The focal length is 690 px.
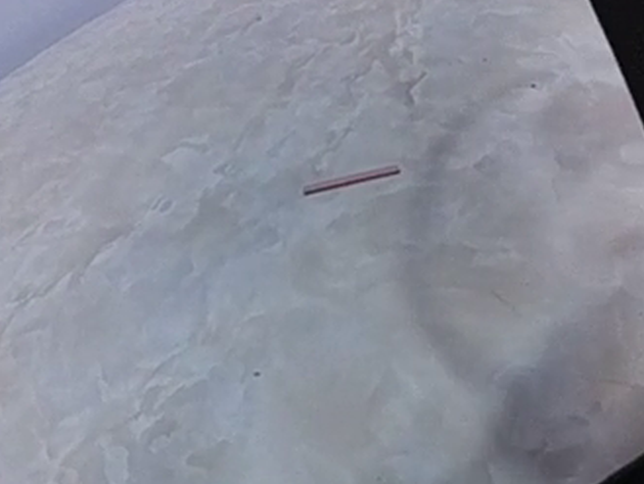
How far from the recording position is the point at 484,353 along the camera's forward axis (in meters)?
0.183

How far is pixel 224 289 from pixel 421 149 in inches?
3.62

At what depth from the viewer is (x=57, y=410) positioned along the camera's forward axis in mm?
197

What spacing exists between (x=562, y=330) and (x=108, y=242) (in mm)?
164

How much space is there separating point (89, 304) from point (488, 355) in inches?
5.30

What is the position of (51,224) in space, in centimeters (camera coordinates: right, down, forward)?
(-11.0, -0.9, 26.9)

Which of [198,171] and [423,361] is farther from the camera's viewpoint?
[198,171]

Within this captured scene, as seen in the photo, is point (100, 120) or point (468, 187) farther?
point (100, 120)

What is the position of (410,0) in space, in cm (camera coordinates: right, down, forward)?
(4.6, -13.2, 36.2)

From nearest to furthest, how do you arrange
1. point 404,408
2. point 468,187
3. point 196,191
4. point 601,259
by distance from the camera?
point 404,408
point 601,259
point 468,187
point 196,191

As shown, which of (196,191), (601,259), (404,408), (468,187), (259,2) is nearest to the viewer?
(404,408)

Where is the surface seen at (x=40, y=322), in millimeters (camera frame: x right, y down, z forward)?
(-99, 26, 228)

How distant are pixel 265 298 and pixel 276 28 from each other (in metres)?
0.201

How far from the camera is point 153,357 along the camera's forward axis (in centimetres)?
20.6

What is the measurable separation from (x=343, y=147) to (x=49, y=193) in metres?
0.129

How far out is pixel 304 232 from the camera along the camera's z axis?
234mm

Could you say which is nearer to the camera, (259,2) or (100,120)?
(100,120)

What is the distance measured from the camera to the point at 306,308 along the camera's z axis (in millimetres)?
208

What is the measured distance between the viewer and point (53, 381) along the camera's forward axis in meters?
0.207

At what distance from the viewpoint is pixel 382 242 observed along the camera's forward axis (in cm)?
22.4

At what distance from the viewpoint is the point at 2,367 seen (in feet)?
0.707

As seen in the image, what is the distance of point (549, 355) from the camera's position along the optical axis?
17.8cm

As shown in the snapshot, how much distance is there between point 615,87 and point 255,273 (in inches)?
6.65
